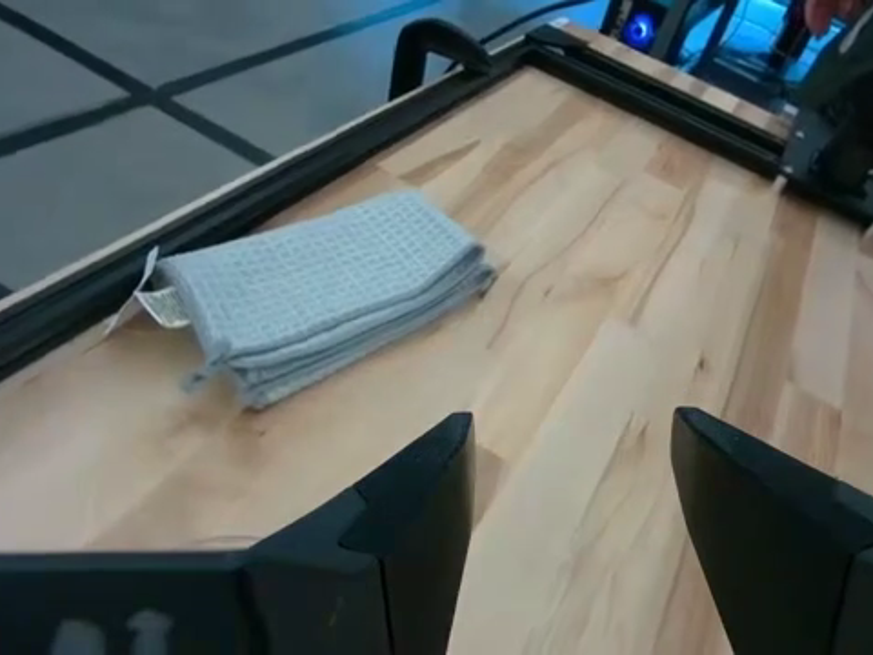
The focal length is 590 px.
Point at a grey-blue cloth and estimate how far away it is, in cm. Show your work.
Pixel: (302, 293)
Endpoints: (198, 338), (480, 245)
Size in pixels = √((480 - 198)² + (338 - 245)²) = 297 px
True size ≈ 16.9 cm
Distance = focal length · true size / size in pixels = 590 · 16.9 / 297 = 33.6 cm
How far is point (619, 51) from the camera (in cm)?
75.2
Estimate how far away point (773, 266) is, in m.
0.517
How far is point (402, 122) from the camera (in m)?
0.505
